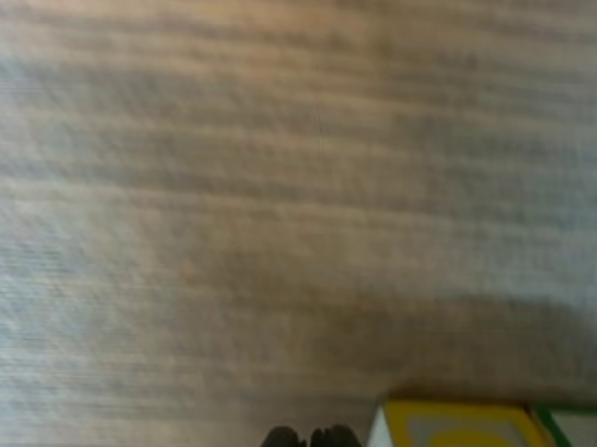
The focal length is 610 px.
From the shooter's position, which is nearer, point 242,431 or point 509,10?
point 509,10

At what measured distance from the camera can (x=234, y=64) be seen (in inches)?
3.40

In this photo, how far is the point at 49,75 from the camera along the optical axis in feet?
0.28

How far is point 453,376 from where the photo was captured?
0.11m

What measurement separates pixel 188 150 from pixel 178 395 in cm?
4.5

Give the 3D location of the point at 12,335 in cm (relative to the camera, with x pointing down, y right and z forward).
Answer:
(1.9, -4.7, 10.0)

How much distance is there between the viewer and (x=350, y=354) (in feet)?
0.35

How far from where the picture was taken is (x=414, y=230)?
0.324ft

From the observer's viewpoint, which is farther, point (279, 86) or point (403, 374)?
point (403, 374)

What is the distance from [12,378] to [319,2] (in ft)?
0.26

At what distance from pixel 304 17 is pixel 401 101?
0.02m

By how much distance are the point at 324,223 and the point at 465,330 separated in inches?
1.31

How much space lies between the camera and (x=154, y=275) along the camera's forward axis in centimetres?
9.8

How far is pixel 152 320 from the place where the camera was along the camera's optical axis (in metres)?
0.10

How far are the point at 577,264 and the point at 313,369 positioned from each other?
0.163 ft

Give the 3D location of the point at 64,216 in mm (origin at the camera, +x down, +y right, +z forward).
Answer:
(-1, -35, 93)

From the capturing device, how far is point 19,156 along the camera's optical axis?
89 mm

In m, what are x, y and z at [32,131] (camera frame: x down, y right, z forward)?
(-0.013, -0.038, 0.088)

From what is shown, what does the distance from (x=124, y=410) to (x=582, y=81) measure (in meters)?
0.09

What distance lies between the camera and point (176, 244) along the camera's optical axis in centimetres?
9.6
